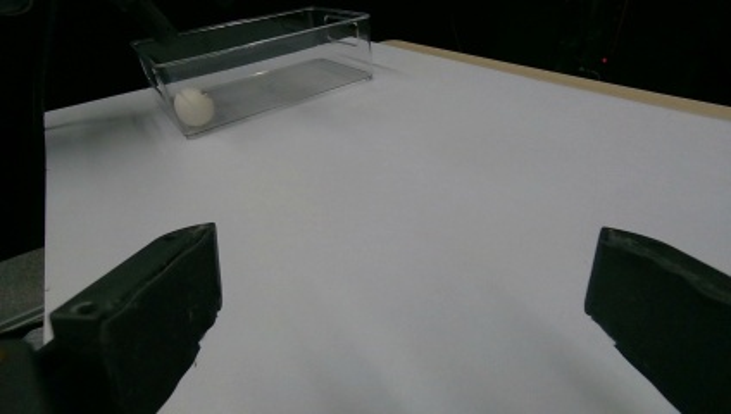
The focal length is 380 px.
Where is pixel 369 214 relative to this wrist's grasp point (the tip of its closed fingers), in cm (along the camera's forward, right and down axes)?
(15.0, -0.5, -0.1)

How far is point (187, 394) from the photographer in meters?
0.169

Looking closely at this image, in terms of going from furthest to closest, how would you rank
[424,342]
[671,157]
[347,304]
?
[671,157] > [347,304] > [424,342]

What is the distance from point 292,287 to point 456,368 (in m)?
0.099

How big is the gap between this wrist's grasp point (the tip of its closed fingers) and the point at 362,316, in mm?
96

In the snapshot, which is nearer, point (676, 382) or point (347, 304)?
point (676, 382)

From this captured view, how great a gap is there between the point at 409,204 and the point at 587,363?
0.143 meters

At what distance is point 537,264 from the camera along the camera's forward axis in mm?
210

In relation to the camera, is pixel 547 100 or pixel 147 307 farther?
pixel 547 100

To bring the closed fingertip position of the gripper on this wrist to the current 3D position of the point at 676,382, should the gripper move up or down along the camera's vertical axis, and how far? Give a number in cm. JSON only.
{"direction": "down", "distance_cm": 2.6}

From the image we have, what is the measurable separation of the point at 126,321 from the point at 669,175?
33.2 cm

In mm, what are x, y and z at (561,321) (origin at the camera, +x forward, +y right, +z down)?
(179, 94, 55)

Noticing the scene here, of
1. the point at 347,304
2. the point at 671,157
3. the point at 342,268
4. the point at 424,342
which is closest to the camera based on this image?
the point at 424,342

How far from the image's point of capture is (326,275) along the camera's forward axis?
0.220 metres

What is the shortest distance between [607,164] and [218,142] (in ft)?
1.169

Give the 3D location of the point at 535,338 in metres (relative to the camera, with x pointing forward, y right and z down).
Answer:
(0.173, 0.079, 0.061)

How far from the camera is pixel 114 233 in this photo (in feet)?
0.909

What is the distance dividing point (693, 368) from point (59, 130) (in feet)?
1.998

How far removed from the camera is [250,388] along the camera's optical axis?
0.552ft

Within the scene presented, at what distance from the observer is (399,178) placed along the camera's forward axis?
297 mm

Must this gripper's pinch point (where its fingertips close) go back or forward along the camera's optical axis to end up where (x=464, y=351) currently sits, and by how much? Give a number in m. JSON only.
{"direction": "forward", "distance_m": 0.060}

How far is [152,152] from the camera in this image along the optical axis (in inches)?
15.20

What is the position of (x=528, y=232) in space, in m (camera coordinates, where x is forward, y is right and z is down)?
(0.232, 0.102, 0.016)

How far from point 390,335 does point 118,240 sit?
21.3cm

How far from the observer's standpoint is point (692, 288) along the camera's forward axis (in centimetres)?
6.4

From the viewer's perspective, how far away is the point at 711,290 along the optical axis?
62 millimetres

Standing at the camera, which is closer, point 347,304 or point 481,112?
point 347,304
